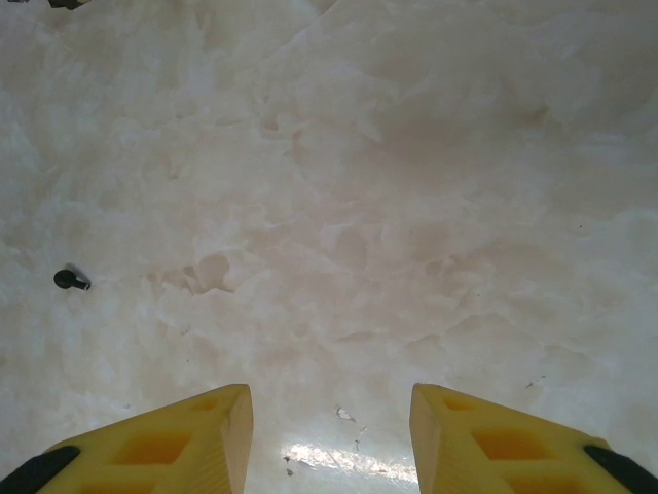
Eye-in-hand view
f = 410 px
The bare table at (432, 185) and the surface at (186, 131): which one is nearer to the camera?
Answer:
The bare table at (432, 185).
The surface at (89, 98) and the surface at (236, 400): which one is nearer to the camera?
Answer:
The surface at (236, 400).
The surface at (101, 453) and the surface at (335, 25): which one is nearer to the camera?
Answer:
The surface at (101, 453).
